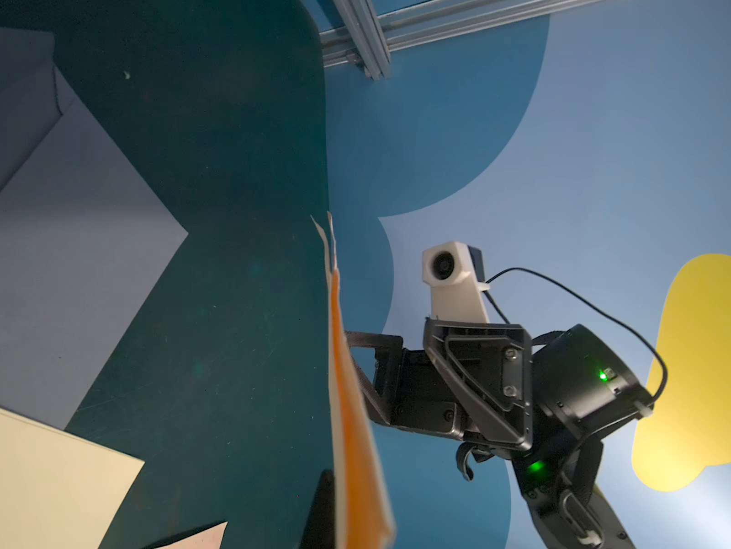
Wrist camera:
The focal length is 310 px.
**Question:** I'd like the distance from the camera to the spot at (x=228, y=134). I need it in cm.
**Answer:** 27.7 cm

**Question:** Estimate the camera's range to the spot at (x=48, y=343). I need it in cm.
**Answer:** 14.1 cm

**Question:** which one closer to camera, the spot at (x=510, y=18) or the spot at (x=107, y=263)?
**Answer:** The spot at (x=107, y=263)

